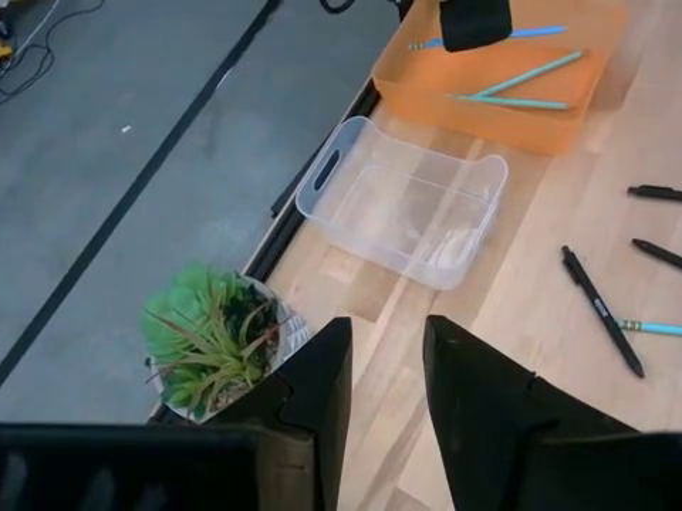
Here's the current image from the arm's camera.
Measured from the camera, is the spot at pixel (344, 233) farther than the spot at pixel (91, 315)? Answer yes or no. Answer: no
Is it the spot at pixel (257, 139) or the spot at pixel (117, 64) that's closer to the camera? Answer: the spot at pixel (257, 139)
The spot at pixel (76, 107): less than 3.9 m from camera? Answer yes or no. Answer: yes
